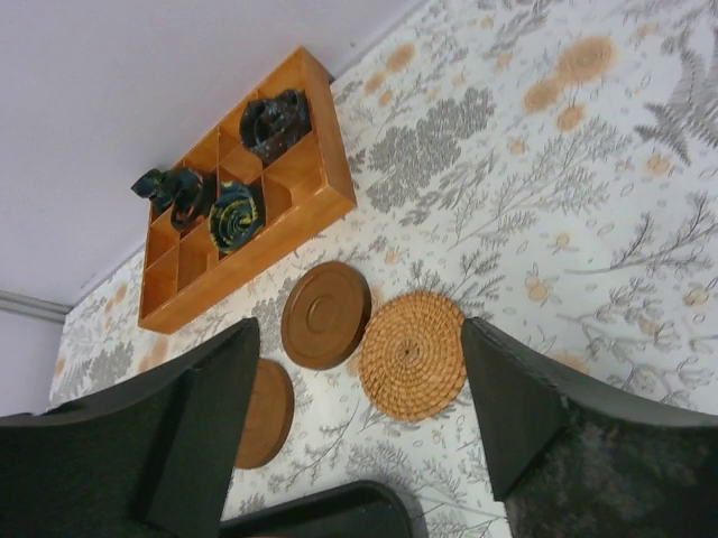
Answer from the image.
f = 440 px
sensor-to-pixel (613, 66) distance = 34.2 cm.
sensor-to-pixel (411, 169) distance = 43.8 cm.
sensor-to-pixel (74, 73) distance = 54.1 cm.
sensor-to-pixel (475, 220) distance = 37.2 cm.
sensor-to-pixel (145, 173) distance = 68.8 cm.
